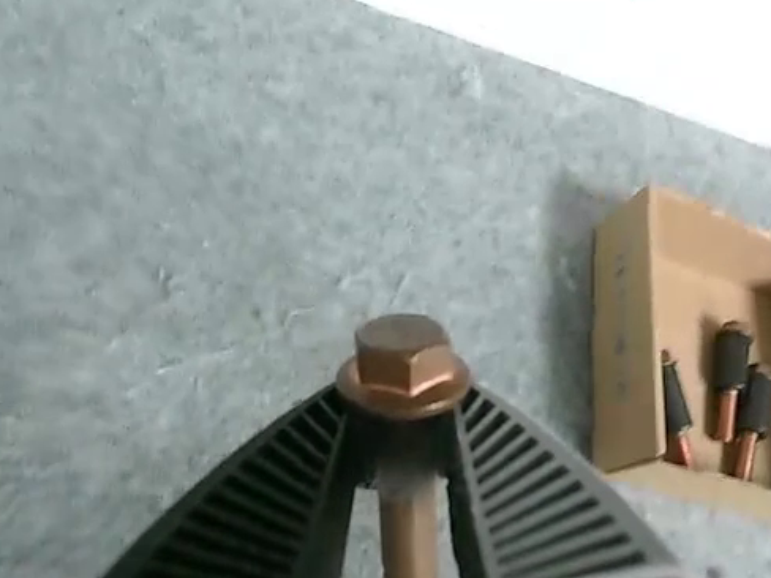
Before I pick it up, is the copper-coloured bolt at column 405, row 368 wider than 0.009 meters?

Yes

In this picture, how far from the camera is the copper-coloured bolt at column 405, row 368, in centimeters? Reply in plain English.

From the viewpoint of this photo, the copper-coloured bolt at column 405, row 368 is 11 centimeters away.

